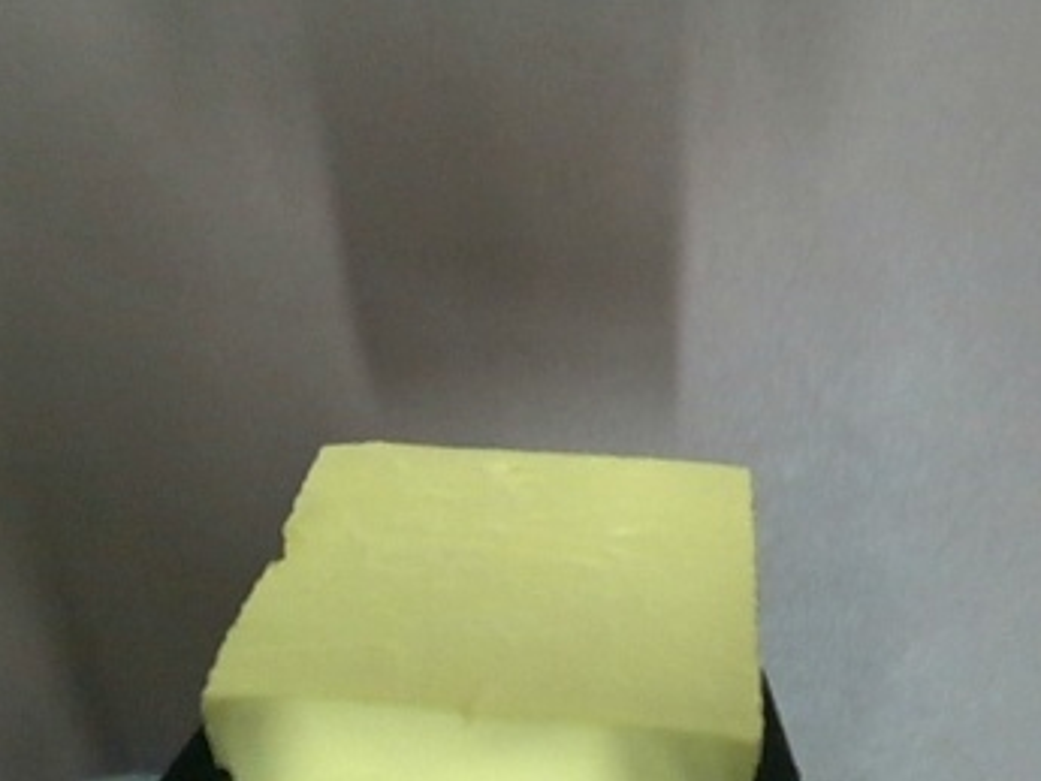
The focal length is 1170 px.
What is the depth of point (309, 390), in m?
0.258
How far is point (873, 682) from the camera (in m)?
0.265
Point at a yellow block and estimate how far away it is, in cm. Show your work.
Position in the image: (484, 698)
Edge pixels: (212, 737), (758, 737)
Size in the image = 758 - 212 = 546 px
Actual size ≈ 5.8 cm
Distance = focal length · actual size / size in the image = 1170 · 5.8 / 546 = 12.4 cm
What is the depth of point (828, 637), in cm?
26.2
